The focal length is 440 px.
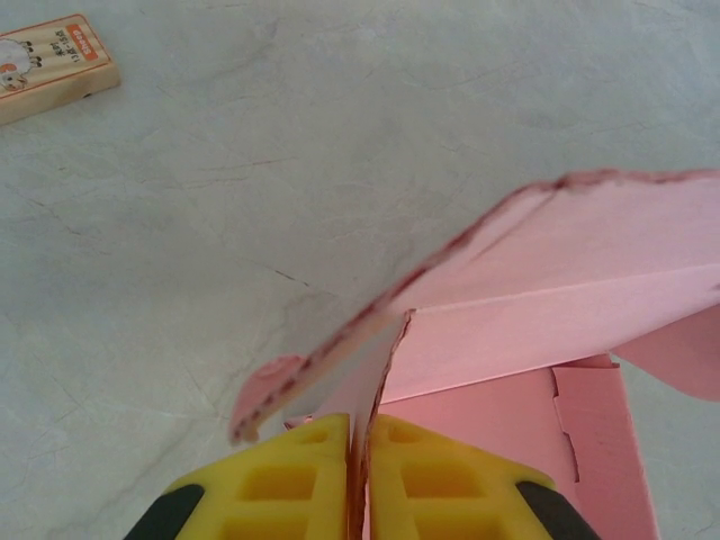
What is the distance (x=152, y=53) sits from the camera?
0.215 metres

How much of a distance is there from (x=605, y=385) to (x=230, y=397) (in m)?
0.176

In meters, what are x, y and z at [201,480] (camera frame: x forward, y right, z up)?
(0.064, -0.022, -0.031)

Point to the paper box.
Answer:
[563, 305]

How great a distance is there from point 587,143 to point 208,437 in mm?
286

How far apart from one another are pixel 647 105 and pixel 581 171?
9.3 cm

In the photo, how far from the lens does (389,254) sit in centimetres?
23.0

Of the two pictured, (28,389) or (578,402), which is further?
(578,402)

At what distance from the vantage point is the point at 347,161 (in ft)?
0.769

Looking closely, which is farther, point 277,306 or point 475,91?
point 475,91

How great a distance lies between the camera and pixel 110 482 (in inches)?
6.80

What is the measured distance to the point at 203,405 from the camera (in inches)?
7.42

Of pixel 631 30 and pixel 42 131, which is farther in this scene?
pixel 631 30

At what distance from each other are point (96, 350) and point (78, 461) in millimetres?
43

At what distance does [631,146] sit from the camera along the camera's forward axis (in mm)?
302

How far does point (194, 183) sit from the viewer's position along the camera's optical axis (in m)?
0.208

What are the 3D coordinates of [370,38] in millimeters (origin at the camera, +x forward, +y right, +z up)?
(256, 10, 136)

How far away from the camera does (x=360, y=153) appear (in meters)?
0.238
